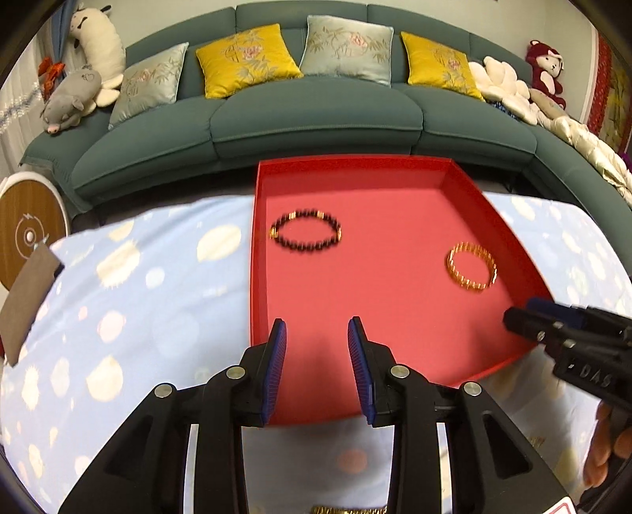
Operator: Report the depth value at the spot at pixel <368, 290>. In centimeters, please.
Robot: 20.4 centimeters
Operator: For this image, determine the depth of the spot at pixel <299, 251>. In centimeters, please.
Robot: 22.9 centimeters
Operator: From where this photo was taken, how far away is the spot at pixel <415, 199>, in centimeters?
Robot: 28.2 centimeters
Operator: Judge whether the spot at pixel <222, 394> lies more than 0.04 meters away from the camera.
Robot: Yes
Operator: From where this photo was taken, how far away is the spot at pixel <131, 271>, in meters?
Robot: 0.215 meters
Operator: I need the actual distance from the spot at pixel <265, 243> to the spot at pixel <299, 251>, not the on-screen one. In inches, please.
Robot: 1.3 inches
